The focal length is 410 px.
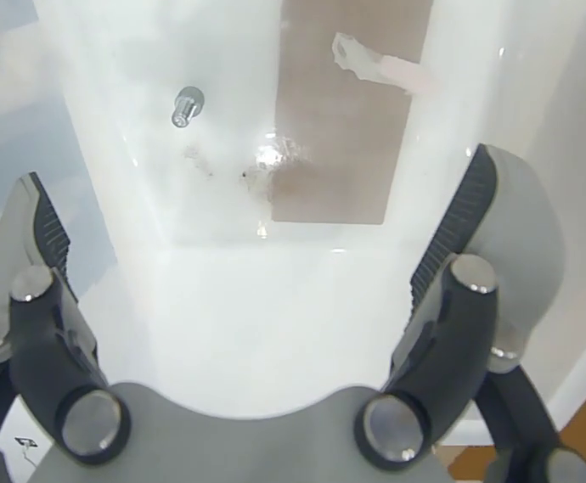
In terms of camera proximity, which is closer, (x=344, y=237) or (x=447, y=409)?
(x=447, y=409)

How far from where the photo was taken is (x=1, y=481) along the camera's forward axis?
75 millimetres

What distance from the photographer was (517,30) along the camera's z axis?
16.3 cm

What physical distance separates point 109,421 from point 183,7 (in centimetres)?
14.9

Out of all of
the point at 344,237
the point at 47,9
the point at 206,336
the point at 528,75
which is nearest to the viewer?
the point at 47,9

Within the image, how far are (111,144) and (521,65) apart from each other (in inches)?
7.63

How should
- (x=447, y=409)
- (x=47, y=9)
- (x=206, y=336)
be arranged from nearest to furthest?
(x=447, y=409) → (x=47, y=9) → (x=206, y=336)

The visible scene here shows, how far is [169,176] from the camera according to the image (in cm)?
21.4

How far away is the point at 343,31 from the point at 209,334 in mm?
246

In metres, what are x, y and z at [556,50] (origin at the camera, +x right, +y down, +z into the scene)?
(0.113, -0.080, 0.169)

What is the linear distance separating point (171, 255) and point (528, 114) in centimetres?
20.8

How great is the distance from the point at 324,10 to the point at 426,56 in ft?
0.162

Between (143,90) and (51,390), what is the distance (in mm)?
145

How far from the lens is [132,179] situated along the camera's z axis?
0.701ft

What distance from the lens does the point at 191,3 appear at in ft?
0.481

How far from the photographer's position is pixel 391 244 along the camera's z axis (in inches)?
10.16

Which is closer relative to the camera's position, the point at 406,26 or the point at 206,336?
the point at 406,26

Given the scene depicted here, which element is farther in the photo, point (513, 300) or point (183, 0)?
point (183, 0)

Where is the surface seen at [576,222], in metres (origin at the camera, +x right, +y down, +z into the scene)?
(0.118, -0.009, 0.183)

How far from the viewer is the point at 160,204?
0.749 feet

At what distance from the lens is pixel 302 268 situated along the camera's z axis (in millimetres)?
273

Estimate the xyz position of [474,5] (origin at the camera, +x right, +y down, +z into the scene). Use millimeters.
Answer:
(75, -94, 155)

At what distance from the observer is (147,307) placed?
0.301m
